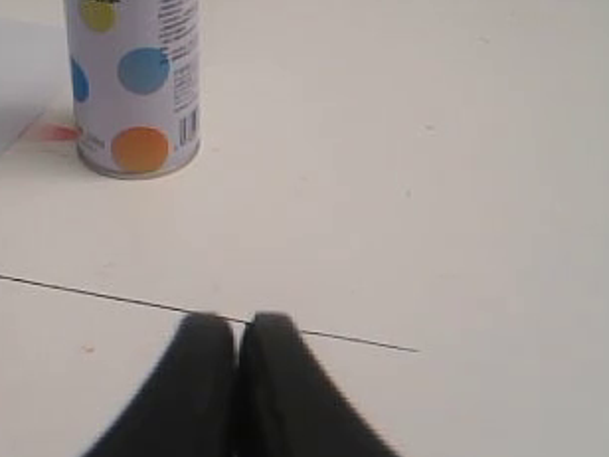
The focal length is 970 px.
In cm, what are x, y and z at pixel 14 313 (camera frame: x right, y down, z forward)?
(-11.4, 3.4, 38.1)

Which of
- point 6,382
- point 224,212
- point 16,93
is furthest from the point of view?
point 16,93

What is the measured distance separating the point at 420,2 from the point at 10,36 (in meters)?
0.262

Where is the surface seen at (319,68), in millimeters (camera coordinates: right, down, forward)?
(9, -92, 558)

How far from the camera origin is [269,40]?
0.581 metres

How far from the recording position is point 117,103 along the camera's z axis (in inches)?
16.97

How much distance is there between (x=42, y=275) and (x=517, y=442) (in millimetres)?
195

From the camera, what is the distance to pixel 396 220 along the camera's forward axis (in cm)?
44.7

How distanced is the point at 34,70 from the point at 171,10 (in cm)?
15.5

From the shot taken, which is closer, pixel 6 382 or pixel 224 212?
pixel 6 382

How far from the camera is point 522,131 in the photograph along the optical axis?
513 millimetres

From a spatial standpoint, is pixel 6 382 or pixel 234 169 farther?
pixel 234 169

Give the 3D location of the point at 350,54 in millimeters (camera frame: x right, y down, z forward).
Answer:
(27, -103, 573)

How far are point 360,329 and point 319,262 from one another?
0.140 ft

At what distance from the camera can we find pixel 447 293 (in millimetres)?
409

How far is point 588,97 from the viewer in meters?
0.546

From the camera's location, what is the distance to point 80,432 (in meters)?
0.338

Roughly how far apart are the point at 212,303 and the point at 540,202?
168mm

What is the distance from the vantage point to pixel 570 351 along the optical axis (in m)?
0.388

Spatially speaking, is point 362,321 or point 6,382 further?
point 362,321

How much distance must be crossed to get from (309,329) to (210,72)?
0.211 metres

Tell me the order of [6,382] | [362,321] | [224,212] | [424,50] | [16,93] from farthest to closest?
[424,50], [16,93], [224,212], [362,321], [6,382]

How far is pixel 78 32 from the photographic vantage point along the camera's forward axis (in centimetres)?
41.6
